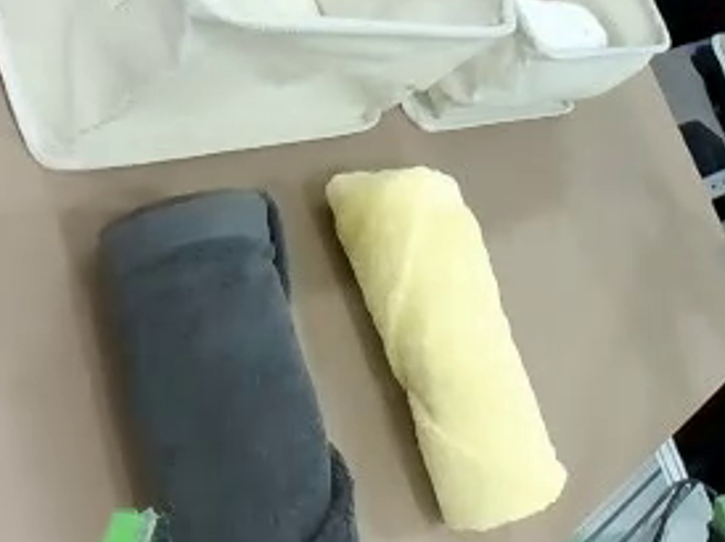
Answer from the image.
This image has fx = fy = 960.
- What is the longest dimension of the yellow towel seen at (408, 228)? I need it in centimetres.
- Roughly 21.1 cm.
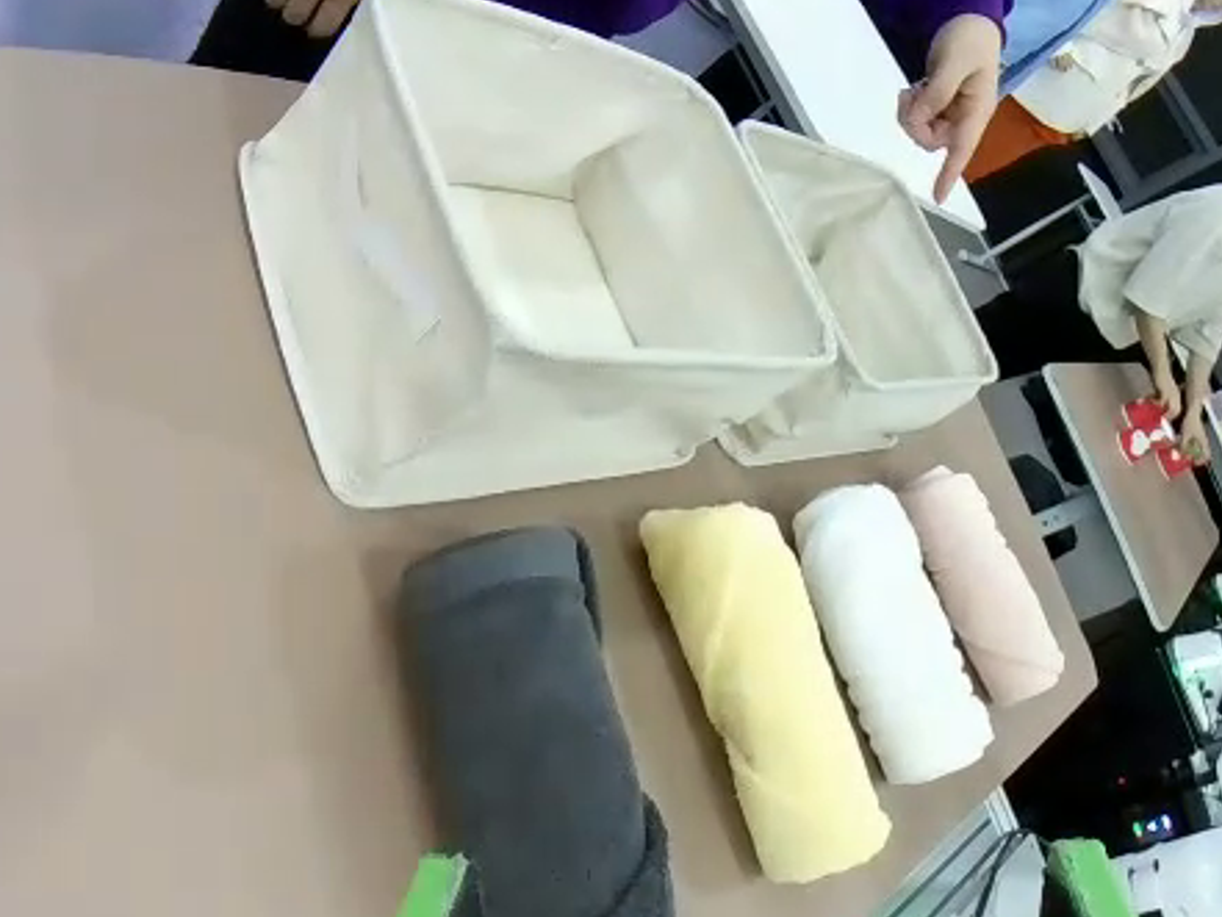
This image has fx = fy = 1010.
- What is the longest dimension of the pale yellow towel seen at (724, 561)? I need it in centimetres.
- Roughly 21.0 cm.
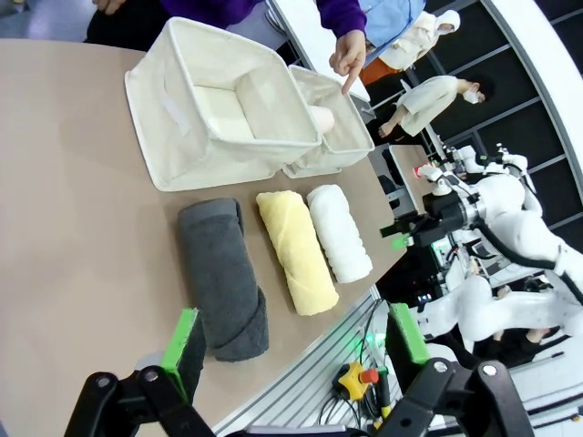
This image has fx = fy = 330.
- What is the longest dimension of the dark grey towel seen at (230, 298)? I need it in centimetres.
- Roughly 20.0 cm.
